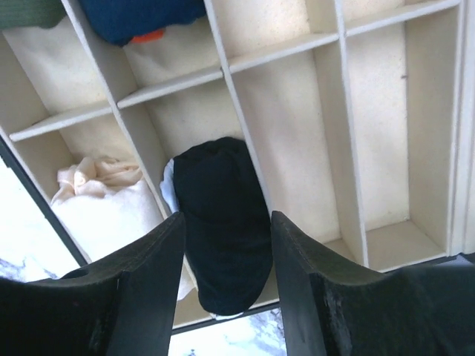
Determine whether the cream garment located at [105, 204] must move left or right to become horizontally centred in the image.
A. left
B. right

B

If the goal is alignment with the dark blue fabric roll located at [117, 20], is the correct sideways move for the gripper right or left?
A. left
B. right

A

